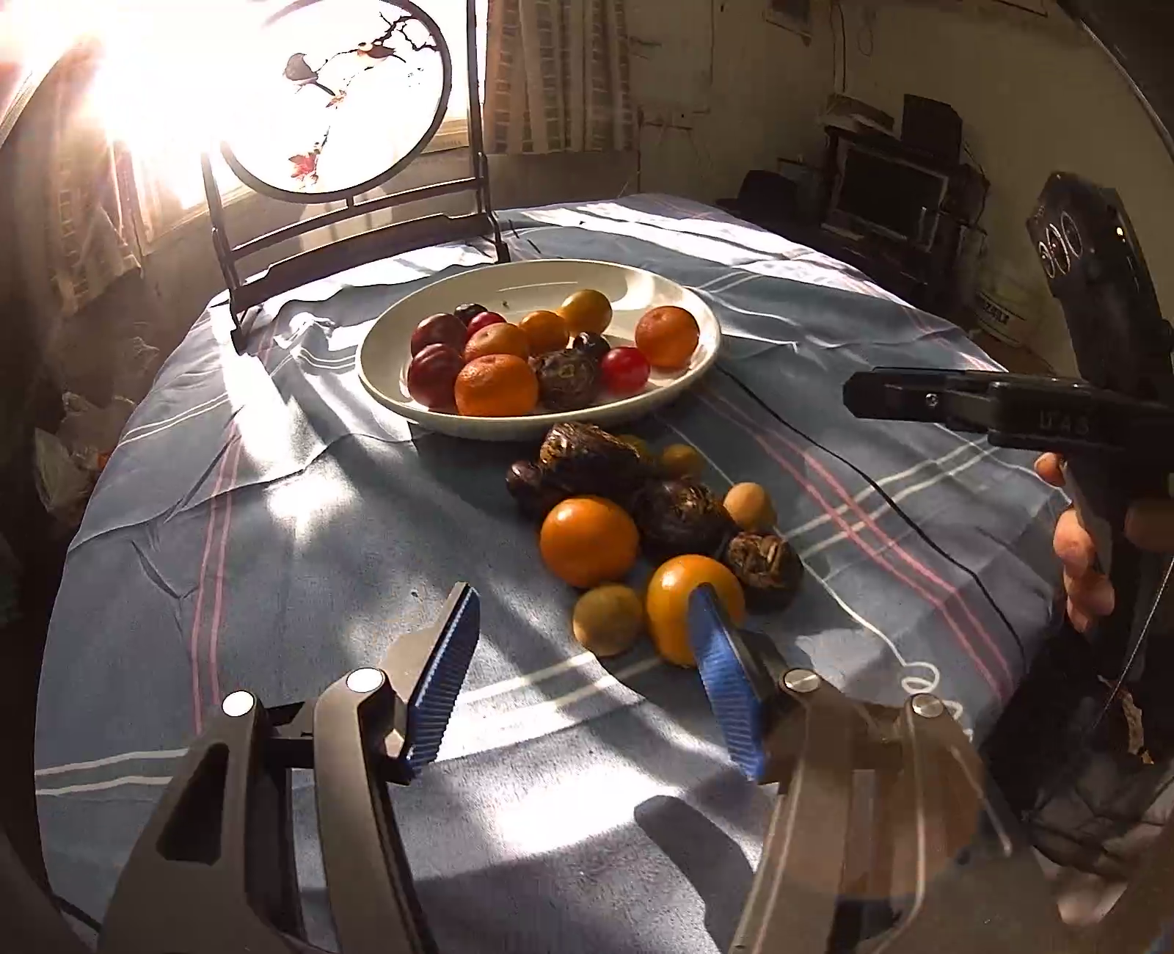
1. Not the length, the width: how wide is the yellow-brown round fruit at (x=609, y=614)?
1.0 in.
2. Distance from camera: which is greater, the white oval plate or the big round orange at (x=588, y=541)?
The white oval plate.
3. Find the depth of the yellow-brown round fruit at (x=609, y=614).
6.0 in.
